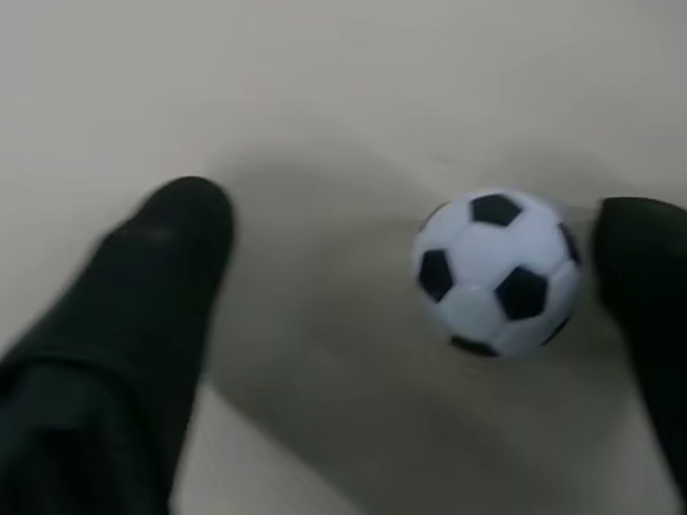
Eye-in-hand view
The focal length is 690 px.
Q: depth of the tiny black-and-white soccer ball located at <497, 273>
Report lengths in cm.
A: 8.2 centimetres.
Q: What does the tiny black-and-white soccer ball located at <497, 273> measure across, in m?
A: 0.019 metres.
